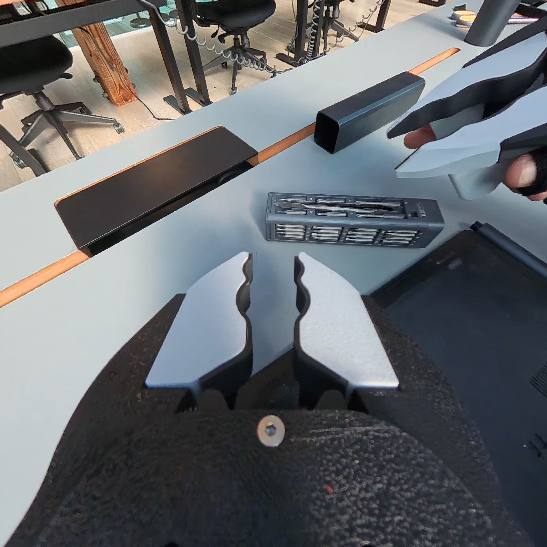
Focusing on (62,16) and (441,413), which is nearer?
(441,413)

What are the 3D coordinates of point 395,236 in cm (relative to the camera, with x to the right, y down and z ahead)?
(12.3, -3.7, 23.1)

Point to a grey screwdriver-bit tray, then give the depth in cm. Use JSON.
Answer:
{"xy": [352, 220], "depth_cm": 21.9}

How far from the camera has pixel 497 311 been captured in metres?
0.20

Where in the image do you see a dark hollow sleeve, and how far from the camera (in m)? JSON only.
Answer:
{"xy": [369, 109], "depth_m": 0.306}

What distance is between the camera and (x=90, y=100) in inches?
74.15

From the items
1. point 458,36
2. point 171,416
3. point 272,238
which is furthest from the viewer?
point 458,36

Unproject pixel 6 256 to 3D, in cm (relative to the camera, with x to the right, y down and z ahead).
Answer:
(-29.1, -1.8, 25.0)

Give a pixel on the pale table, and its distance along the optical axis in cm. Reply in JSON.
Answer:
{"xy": [89, 325], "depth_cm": 21.2}

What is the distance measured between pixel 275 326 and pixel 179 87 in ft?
6.67

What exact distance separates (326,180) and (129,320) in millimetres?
277

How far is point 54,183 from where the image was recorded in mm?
305

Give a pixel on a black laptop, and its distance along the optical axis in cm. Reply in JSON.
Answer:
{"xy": [473, 325], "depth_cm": 19.5}

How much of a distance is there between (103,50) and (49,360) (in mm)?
2348

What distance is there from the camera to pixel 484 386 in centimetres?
17.2

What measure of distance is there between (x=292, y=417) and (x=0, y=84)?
75.52 inches

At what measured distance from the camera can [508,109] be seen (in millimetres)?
134

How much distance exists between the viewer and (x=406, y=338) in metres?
0.07

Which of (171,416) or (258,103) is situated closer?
(171,416)

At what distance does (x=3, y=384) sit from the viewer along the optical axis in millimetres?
189

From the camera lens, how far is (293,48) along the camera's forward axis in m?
2.25
